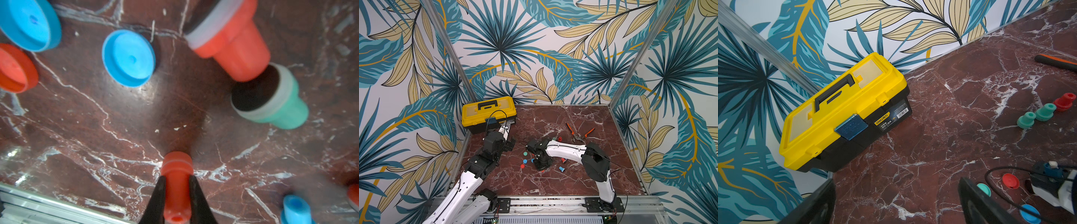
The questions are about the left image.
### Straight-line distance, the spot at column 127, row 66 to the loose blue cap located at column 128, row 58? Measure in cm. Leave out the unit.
0.4

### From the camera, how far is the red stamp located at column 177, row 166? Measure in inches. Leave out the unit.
3.5

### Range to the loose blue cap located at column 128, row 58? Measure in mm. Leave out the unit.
70

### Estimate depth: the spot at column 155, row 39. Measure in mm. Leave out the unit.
67

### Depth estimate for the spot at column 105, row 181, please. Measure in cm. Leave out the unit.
13.4

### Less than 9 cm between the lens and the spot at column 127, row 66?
Yep.

